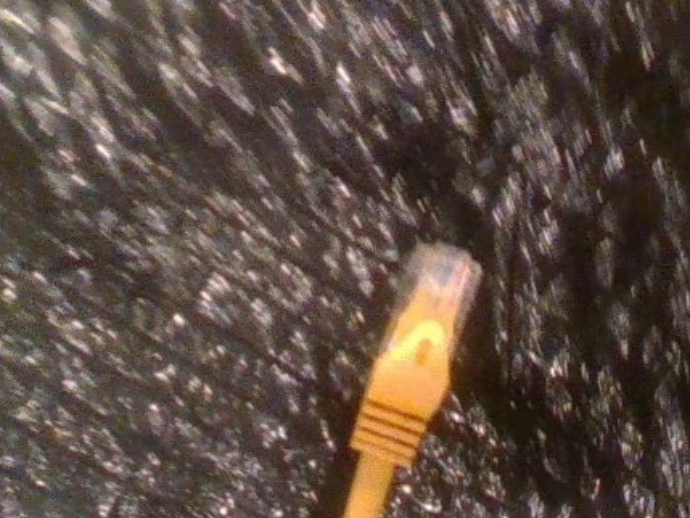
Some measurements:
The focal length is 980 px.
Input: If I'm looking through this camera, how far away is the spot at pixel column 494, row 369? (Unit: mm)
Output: 181 mm
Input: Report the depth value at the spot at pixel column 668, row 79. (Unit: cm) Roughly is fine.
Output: 17 cm
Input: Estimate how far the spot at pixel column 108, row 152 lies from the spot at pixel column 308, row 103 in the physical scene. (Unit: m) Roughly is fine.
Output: 0.04 m
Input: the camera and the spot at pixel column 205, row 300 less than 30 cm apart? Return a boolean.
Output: true
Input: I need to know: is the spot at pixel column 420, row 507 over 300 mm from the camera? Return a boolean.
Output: false
